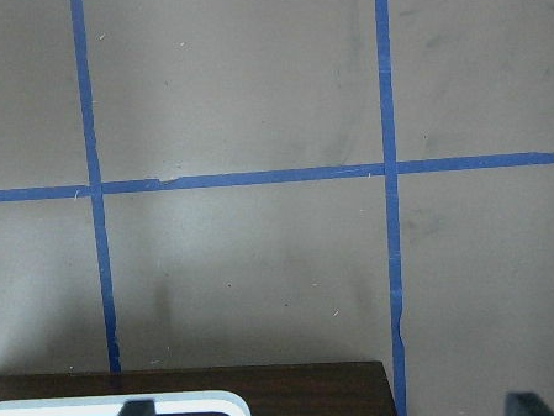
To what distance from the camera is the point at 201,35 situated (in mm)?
451

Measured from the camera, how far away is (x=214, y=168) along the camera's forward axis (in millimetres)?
468

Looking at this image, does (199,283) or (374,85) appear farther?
(199,283)

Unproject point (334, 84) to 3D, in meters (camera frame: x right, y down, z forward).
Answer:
(0.046, -0.098, 0.449)

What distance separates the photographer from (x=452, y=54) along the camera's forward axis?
0.438 meters

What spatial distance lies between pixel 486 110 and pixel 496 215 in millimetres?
84

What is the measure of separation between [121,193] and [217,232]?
0.087 metres

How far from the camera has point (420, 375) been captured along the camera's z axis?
0.477 meters

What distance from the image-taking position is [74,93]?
466 mm

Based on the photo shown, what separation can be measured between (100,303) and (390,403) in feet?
0.836

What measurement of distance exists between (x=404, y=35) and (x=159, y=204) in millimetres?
239

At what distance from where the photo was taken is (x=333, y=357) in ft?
1.581

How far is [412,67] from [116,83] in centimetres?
23.7

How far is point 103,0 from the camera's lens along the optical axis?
17.81 inches

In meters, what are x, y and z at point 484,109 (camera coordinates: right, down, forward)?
(0.162, -0.077, 0.442)

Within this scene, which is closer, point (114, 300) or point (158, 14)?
point (158, 14)

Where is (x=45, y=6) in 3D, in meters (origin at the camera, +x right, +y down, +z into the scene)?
(-0.186, -0.161, 0.456)

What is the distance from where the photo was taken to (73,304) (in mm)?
496

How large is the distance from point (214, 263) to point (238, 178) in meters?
0.075

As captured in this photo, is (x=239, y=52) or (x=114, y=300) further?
(x=114, y=300)

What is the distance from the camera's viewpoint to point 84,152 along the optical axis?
474mm
